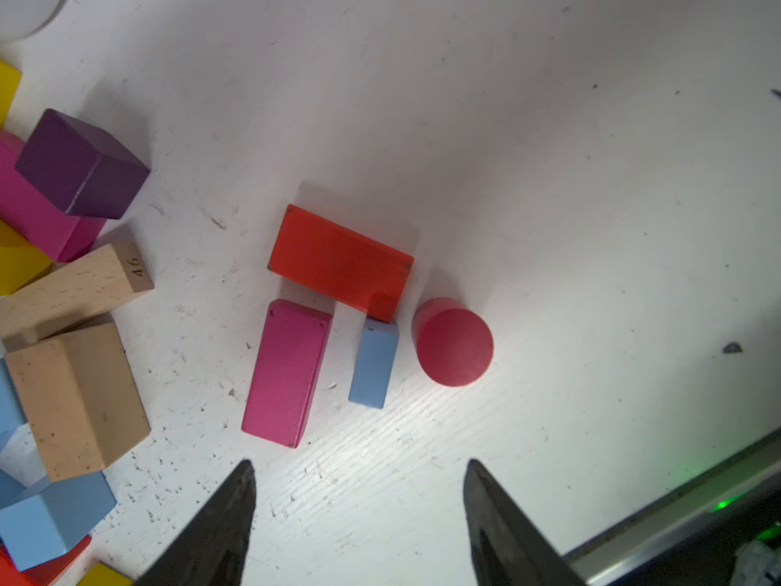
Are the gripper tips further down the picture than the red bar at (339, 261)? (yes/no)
Yes.
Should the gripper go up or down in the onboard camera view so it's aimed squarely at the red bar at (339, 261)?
up
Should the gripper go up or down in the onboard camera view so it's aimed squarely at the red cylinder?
up
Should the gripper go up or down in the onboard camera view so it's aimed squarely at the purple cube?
up
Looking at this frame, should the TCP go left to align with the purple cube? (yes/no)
Yes.
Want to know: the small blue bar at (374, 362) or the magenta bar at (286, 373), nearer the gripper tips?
small blue bar
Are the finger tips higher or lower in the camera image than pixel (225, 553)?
Higher.
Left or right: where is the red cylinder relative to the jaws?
right
